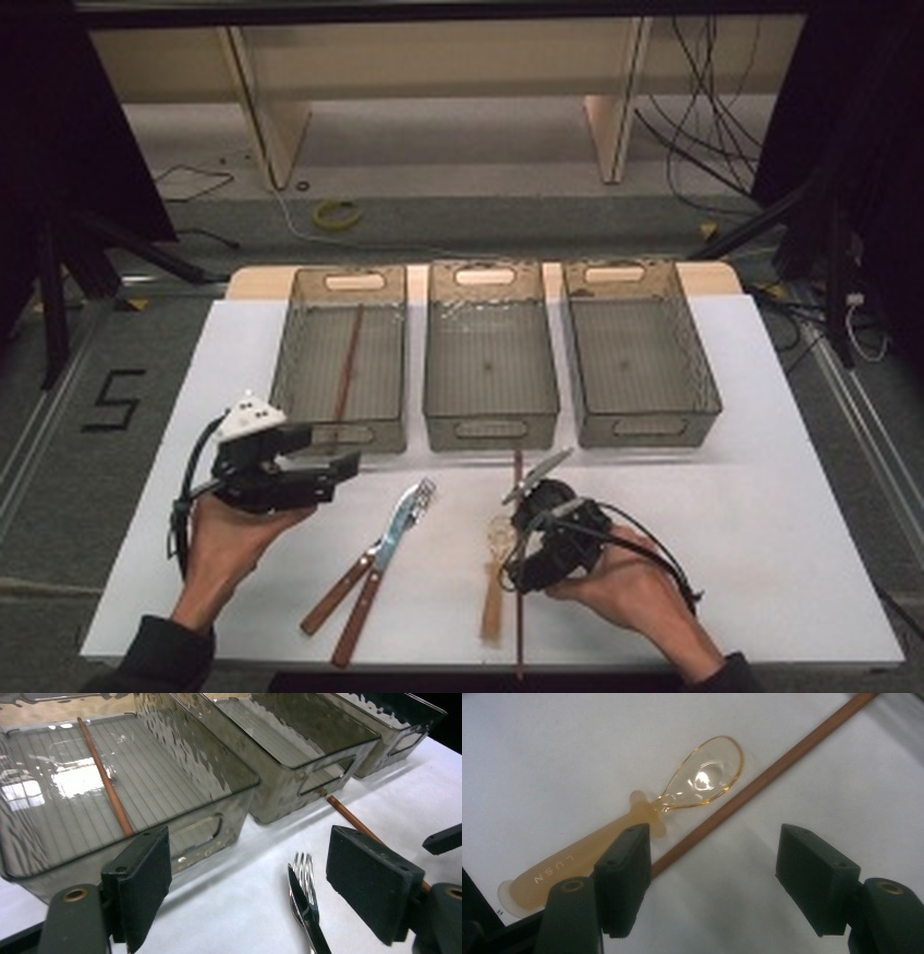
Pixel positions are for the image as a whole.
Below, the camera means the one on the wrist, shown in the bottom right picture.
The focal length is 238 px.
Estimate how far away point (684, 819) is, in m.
0.126
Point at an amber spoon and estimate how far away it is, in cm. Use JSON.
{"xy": [701, 781], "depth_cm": 12.7}
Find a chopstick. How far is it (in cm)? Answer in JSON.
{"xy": [767, 775], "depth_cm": 12.6}
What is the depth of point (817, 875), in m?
0.071
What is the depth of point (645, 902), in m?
0.122
